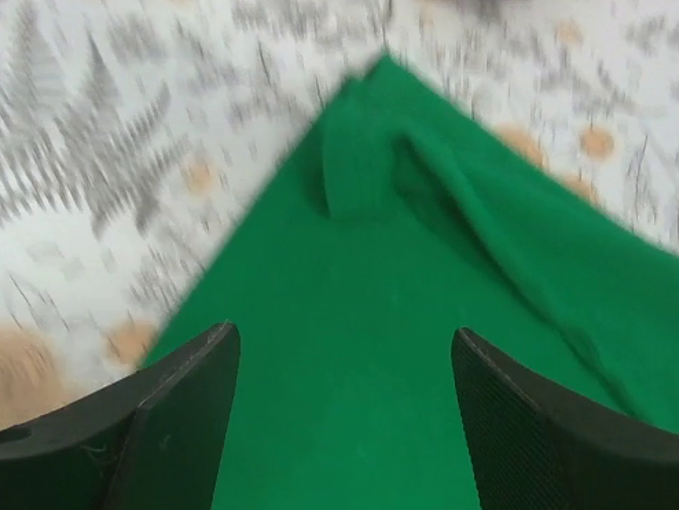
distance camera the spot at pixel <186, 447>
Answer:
I'd say 10.7 cm.
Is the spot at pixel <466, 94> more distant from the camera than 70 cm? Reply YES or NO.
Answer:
NO.
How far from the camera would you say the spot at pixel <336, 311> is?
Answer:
25.4 cm.
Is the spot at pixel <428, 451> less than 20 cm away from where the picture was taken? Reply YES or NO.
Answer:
NO.
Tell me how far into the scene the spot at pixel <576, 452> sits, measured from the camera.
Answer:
The camera is 6.8 cm from the spot at pixel <576, 452>.
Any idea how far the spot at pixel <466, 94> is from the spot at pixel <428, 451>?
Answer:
Somewhere around 18.5 cm.
